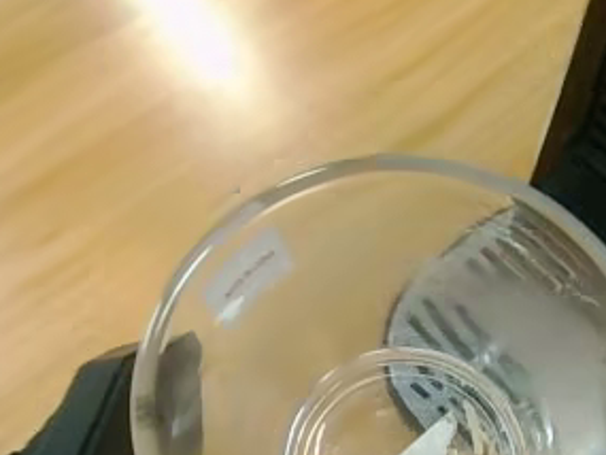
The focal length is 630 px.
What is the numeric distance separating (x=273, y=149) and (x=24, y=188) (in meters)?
0.09

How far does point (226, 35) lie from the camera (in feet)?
0.93

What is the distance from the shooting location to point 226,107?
264mm

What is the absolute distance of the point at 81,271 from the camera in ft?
0.76

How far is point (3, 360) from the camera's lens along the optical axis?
0.22m

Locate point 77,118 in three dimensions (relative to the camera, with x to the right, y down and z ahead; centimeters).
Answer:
(-8.4, -3.9, 26.8)

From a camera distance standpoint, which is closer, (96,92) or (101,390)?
(101,390)

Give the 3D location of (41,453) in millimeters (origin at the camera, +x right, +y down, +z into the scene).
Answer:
(-37, 32, 89)

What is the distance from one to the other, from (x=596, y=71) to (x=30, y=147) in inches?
7.97

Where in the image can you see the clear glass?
(398, 396)

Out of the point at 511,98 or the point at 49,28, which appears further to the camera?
the point at 49,28

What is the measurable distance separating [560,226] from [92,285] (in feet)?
0.56

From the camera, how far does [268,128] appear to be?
256mm

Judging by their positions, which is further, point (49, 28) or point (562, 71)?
point (49, 28)

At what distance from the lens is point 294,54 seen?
27.5 cm

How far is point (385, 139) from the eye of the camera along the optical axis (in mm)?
248

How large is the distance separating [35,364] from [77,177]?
7.3 centimetres

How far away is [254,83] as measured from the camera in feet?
0.88
